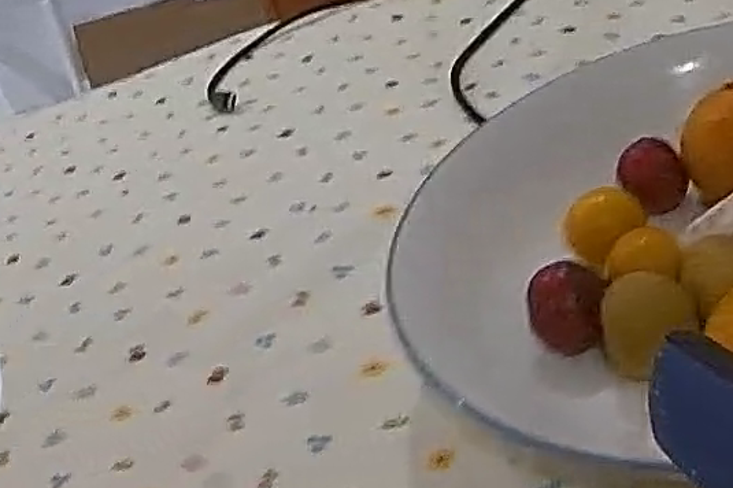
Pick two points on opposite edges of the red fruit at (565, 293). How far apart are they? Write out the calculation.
Real size ≈ 2.6 cm
Opposite edges: (560, 352), (568, 261)
Apparent size = √((568 − 560)² + (352 − 261)²) = 91 px
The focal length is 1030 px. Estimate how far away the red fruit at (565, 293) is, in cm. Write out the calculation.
Depth = focal length × real size ÷ apparent size = 1030 × 2.6 ÷ 91 = 29.4 cm
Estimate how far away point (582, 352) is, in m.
0.275
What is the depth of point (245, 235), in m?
0.417
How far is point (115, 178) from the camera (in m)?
0.515
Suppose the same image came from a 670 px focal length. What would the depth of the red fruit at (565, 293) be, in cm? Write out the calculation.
Depth = focal length × real size ÷ apparent size = 670 × 2.6 ÷ 91 = 19.1 cm
